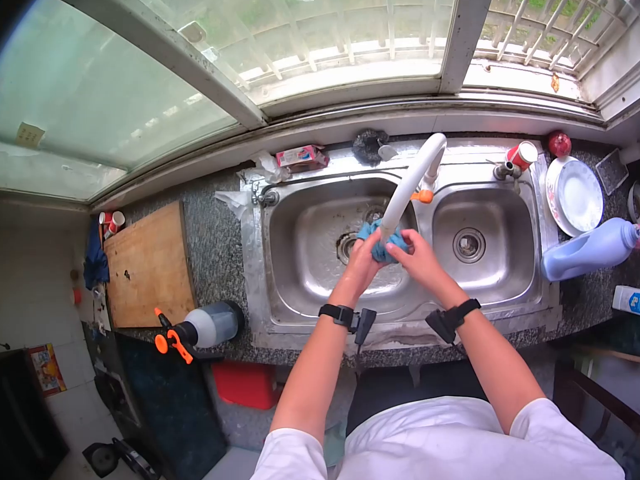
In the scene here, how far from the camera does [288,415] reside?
1.031 feet

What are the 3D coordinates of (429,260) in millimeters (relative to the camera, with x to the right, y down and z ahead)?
(201, 38, 441)

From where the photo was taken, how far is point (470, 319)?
0.355 meters

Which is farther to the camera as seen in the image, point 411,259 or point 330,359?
point 411,259

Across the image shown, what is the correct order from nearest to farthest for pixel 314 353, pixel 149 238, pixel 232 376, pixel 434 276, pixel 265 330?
pixel 314 353 < pixel 434 276 < pixel 265 330 < pixel 149 238 < pixel 232 376

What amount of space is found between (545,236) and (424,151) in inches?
19.28

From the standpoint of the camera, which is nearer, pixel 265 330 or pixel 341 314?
pixel 341 314

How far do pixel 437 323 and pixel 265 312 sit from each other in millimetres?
452

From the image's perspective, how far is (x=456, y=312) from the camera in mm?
372

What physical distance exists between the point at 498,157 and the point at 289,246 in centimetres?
66.3

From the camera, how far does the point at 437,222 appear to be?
701 mm

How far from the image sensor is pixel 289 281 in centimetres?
76.9

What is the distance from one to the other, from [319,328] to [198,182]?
0.618 meters

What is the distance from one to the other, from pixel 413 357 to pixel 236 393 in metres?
0.896

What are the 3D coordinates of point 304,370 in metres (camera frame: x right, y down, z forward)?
(-0.027, 0.205, 0.366)

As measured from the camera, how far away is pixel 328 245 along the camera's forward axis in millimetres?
823

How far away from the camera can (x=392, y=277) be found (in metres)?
0.764

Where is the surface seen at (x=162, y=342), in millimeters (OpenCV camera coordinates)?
(-342, 213, 440)

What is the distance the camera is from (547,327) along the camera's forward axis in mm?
458

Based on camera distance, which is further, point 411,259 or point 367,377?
point 367,377

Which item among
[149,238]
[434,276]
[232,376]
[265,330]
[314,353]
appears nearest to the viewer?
[314,353]

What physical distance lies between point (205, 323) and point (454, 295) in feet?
1.835

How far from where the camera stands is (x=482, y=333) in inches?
13.03
